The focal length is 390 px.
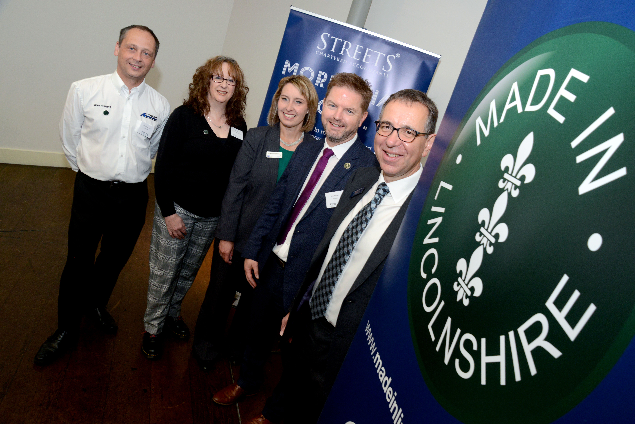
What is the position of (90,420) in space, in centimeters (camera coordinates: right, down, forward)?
(-111, 102, 189)

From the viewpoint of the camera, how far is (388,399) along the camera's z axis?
1.01 metres

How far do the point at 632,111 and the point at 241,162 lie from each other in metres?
1.92

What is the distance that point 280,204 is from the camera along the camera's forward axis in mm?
2148

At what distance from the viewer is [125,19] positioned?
4777 mm

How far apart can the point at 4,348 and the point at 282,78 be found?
226 centimetres

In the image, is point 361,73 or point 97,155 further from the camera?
point 361,73

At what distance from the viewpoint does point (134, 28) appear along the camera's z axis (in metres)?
2.18

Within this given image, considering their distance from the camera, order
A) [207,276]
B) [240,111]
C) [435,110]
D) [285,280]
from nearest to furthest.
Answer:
[435,110]
[285,280]
[240,111]
[207,276]

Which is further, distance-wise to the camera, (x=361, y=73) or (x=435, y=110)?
(x=361, y=73)

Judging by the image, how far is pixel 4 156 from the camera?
4.54 m

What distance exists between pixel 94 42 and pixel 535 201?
17.9 ft

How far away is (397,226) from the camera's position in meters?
1.44

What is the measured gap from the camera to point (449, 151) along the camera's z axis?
1032 mm

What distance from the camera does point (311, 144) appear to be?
2.16 metres

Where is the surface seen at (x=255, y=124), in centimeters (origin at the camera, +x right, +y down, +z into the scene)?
(-86, -121, 532)

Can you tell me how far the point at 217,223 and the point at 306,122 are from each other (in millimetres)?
819

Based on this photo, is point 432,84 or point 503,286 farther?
point 432,84

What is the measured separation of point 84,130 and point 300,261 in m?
1.41

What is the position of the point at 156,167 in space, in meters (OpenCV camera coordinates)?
(-0.88, -0.24, 2.13)

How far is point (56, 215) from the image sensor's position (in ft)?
12.4

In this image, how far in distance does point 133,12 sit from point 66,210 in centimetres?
262

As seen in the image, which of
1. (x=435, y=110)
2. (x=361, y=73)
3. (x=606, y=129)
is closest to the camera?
(x=606, y=129)
